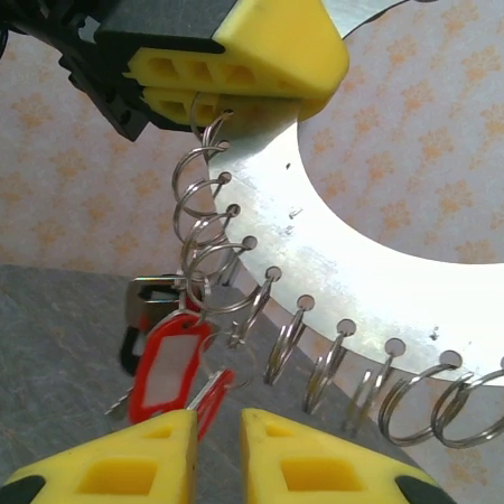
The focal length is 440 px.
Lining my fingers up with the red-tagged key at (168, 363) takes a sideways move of 0.016 meters to the left.
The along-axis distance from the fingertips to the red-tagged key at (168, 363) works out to 0.040 meters.
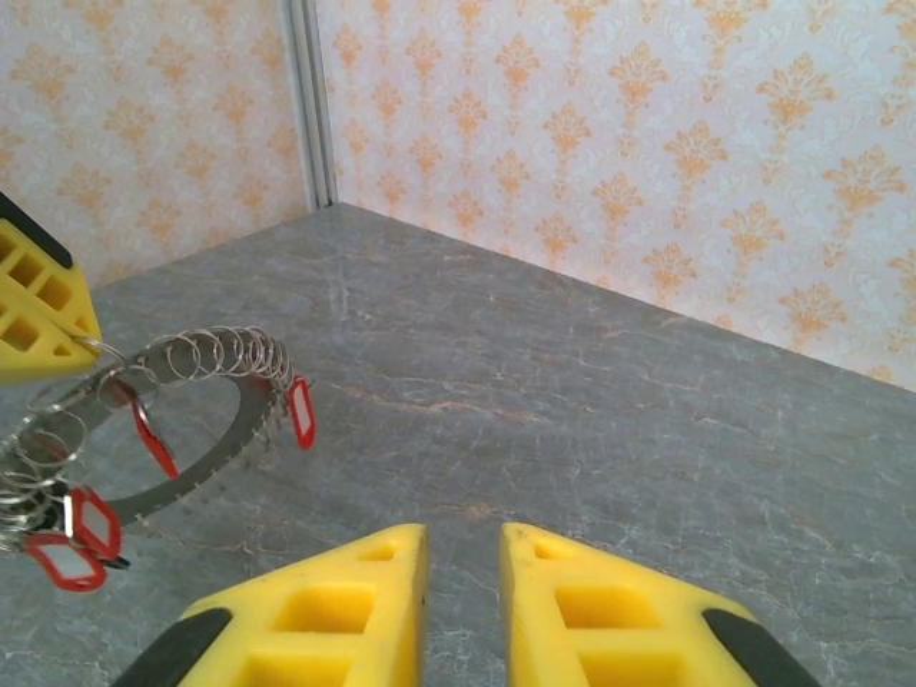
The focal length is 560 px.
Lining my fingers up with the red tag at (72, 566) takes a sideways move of 0.177 meters to the left.
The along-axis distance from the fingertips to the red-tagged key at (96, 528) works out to 0.116 meters.
